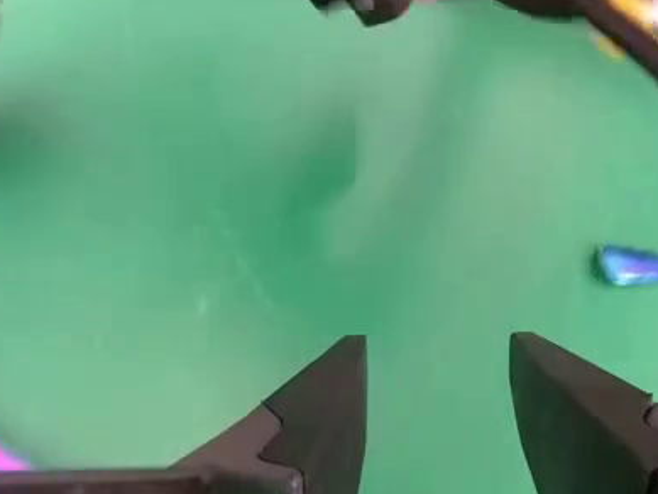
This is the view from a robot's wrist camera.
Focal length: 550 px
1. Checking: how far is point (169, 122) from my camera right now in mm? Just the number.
250
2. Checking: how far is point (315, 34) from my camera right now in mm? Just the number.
292
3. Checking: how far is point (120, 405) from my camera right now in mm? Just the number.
189
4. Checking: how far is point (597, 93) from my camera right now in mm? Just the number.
305
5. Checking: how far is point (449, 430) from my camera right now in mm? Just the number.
198
